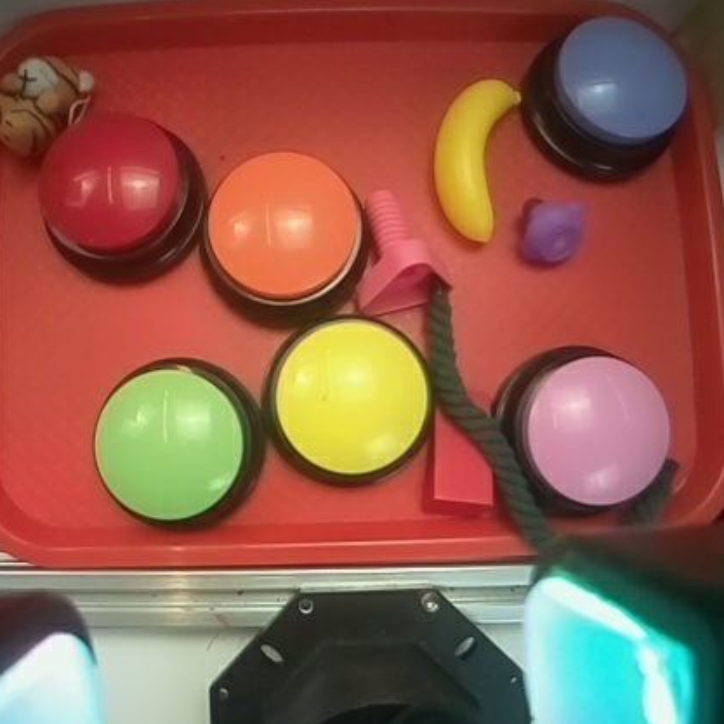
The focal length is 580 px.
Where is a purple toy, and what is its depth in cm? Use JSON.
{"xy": [551, 230], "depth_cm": 28.0}
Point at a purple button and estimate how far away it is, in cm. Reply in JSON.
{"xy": [608, 87], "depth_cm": 27.4}
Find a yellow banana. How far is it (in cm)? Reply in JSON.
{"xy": [469, 155], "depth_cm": 28.5}
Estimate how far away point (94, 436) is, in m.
0.278
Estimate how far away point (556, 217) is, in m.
0.279
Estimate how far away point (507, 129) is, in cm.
30.9
